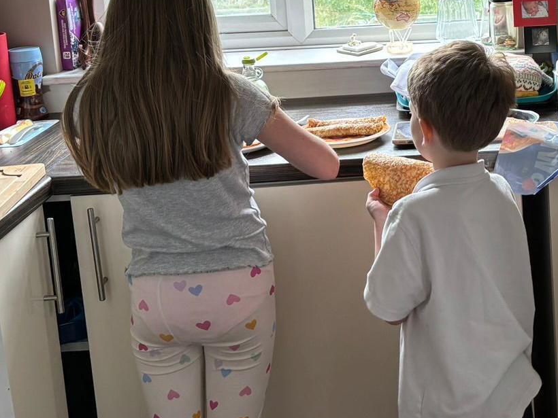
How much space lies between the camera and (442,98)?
1768 mm

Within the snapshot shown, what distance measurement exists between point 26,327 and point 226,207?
0.45m

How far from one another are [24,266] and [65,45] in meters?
0.84

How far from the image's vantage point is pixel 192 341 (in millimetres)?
2127

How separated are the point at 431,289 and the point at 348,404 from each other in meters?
0.65

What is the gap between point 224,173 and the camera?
6.71ft

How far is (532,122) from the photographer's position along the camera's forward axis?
7.40 feet

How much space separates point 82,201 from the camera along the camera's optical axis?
232 cm

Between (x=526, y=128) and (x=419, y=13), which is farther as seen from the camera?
(x=419, y=13)

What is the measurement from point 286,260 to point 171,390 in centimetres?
34

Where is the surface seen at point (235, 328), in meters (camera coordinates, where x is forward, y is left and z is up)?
(2.11, 0.07, -0.21)

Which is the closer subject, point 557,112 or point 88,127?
point 88,127

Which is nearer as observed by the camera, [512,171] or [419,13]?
[512,171]

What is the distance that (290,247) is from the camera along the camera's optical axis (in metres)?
2.31

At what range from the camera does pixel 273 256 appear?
231 cm

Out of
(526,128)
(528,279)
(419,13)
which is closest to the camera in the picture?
(528,279)

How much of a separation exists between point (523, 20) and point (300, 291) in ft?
2.90

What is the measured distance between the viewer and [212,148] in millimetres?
1982

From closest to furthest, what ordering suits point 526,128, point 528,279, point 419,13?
point 528,279 → point 526,128 → point 419,13

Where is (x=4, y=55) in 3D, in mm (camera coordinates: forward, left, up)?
(2764, 603, 343)

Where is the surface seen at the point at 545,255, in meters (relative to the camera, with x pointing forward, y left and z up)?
(2.36, -0.53, -0.09)

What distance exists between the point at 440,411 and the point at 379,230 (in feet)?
1.13

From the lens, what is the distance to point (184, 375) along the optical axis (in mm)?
2165
